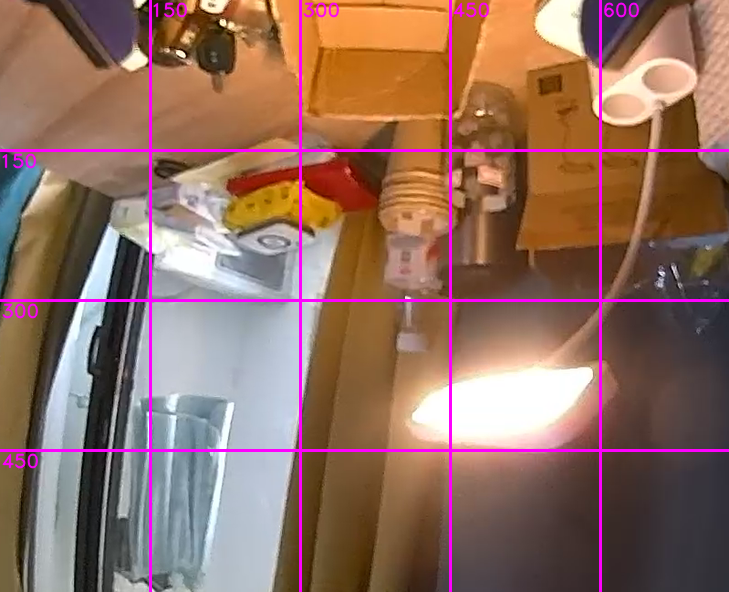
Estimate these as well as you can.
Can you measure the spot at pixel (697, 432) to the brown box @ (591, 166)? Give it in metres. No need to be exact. 0.24 meters.
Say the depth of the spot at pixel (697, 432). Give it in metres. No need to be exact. 0.40 meters.
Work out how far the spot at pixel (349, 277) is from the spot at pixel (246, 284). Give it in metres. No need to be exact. 2.00 meters.
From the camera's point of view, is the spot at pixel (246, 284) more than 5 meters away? No.
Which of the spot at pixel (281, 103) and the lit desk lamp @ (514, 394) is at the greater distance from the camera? The spot at pixel (281, 103).
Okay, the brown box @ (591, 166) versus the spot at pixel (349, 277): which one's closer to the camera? The brown box @ (591, 166).
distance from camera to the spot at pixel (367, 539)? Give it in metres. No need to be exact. 0.58 meters.
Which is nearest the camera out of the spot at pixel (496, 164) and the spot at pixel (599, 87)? The spot at pixel (599, 87).
